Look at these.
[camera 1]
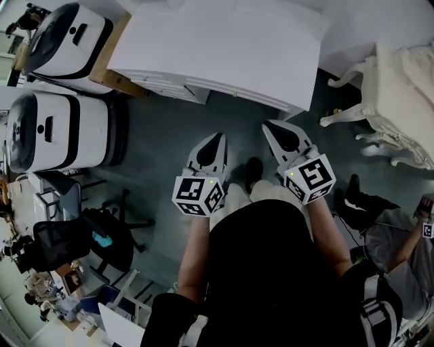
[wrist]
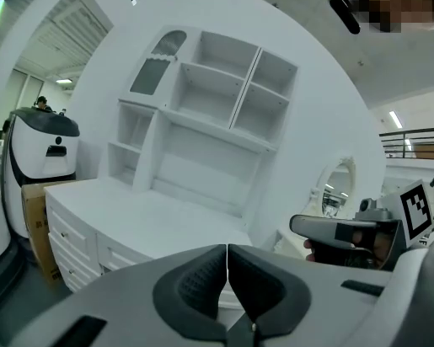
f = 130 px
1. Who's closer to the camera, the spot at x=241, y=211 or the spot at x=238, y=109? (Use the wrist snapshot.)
The spot at x=238, y=109.
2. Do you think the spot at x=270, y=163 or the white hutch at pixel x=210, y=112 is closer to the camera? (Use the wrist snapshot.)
The spot at x=270, y=163.
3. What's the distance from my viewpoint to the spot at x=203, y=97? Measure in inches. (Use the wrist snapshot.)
36.1 inches.
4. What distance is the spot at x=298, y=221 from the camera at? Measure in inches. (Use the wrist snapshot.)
5.2 inches.
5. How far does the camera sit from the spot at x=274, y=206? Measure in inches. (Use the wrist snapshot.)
38.5 inches.
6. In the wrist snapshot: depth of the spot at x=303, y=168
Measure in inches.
38.0 inches.
